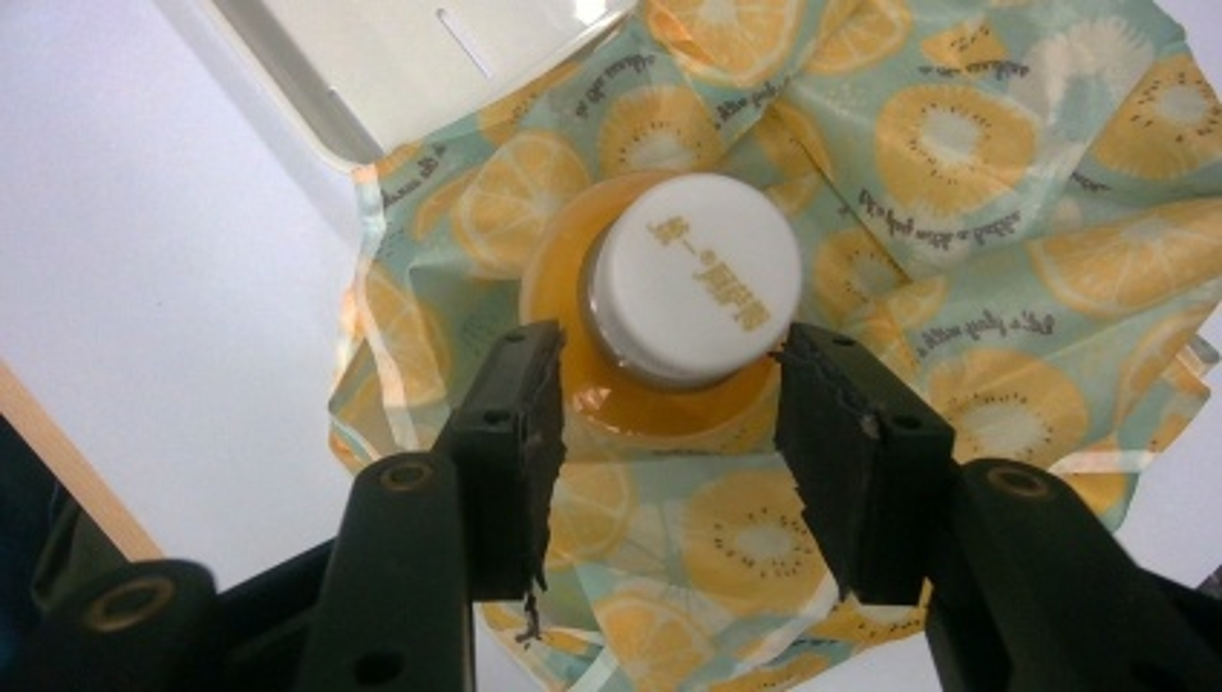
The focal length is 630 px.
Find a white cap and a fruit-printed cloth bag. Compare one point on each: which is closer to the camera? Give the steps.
White cap: at (693, 286), depth ≈ 9.0 cm
Fruit-printed cloth bag: at (978, 139), depth ≈ 19.4 cm
Comparison: 9.0 < 19.4
Closer: white cap
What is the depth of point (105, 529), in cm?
24.2
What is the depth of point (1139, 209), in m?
0.182
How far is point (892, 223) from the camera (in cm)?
21.0
